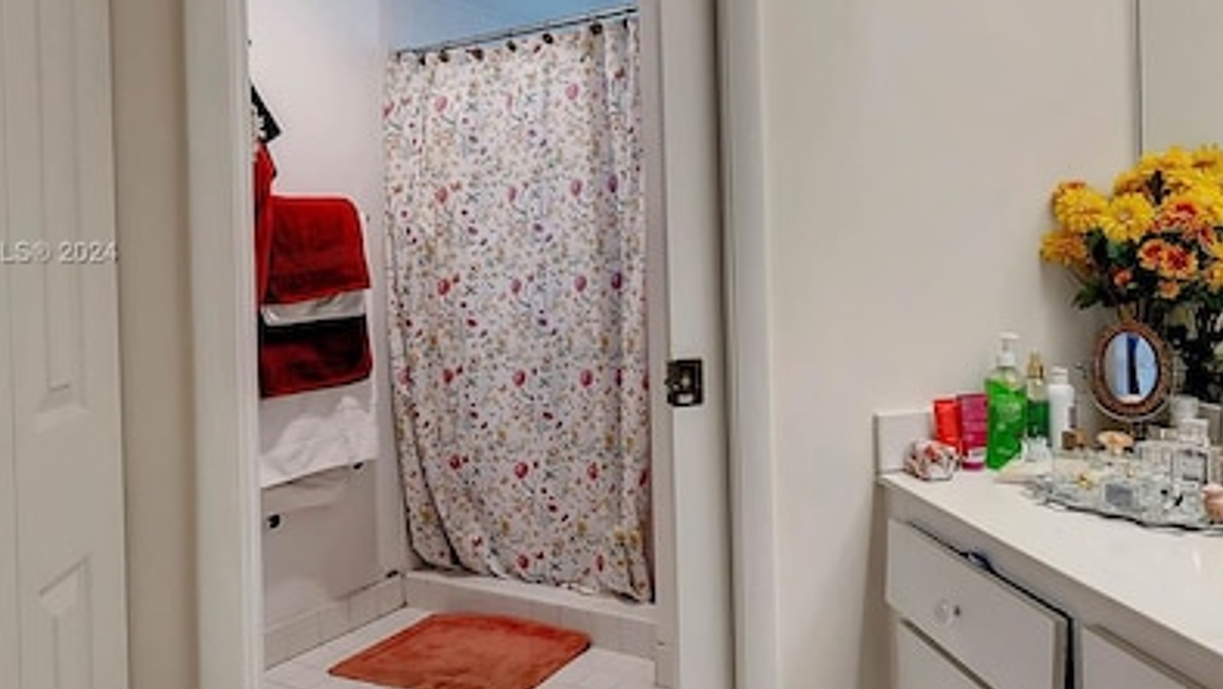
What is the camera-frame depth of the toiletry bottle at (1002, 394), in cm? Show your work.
Edges: (1004, 334), (1006, 466)
Physical size across the line of sight ~ 22.6 cm
Size in the image = sqrt((1006 - 1004)**2 + (466 - 334)**2) = 132 px
Focal length ~ 880 px
Distance = focal length * physical size / size in the image = 880 * 22.6 / 132 = 150.7 cm
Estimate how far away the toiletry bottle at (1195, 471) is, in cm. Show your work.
Edges: (1183, 420), (1209, 522)
Physical size across the line of sight ~ 15.4 cm
Size in the image = sqrt((1209 - 1183)**2 + (522 - 420)**2) = 105 px
Distance = focal length * physical size / size in the image = 880 * 15.4 / 105 = 129.1 cm
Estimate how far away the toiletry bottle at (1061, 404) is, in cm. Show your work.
Edges: (1059, 366), (1062, 450)
Physical size across the line of sight ~ 14.3 cm
Size in the image = sqrt((1062 - 1059)**2 + (450 - 366)**2) = 84 px
Distance = focal length * physical size / size in the image = 880 * 14.3 / 84 = 149.8 cm
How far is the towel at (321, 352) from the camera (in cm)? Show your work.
Edges: (258, 360), (371, 353)
Physical size across the line of sight ~ 34.5 cm
Size in the image = sqrt((371 - 258)**2 + (360 - 353)**2) = 113 px
Distance = focal length * physical size / size in the image = 880 * 34.5 / 113 = 268.7 cm
